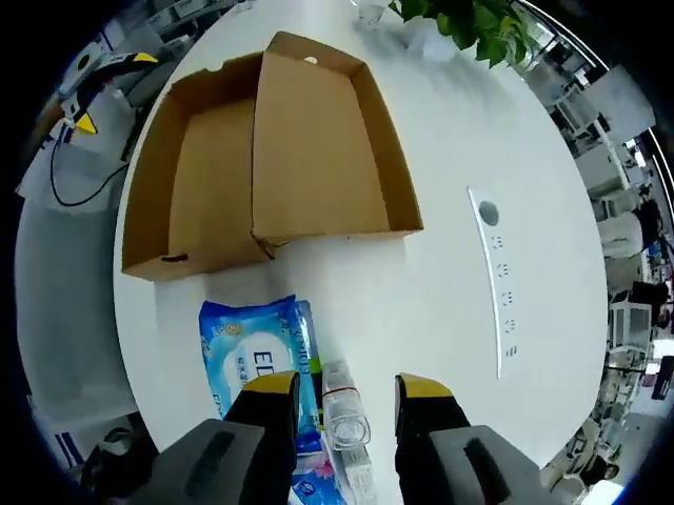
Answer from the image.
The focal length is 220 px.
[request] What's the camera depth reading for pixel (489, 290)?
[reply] About 26.3 centimetres.
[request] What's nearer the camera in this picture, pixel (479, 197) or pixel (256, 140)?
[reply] Pixel (256, 140).
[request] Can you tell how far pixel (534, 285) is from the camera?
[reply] About 27.7 centimetres.
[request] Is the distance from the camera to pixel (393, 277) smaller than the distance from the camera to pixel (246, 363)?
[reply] No.
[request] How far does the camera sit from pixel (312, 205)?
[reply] About 18.4 centimetres.
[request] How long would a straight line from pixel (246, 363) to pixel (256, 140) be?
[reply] About 20.7 centimetres.
